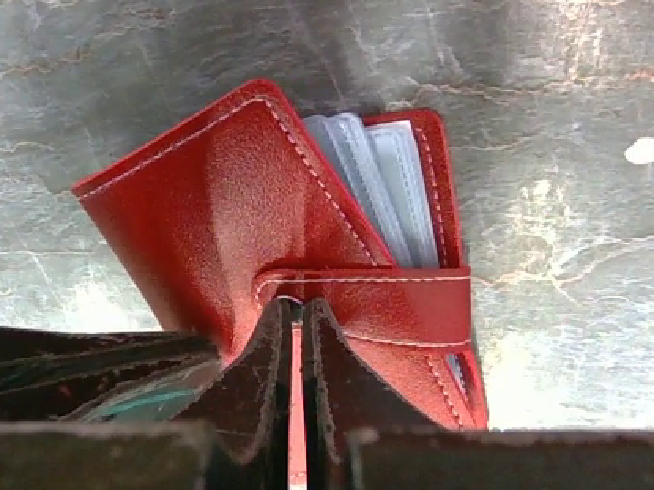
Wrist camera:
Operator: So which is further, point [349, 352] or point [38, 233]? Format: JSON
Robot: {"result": "point [38, 233]"}
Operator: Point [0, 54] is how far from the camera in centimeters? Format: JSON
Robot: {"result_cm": 15.0}
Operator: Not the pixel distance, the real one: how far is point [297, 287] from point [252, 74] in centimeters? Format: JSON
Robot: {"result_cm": 5.0}
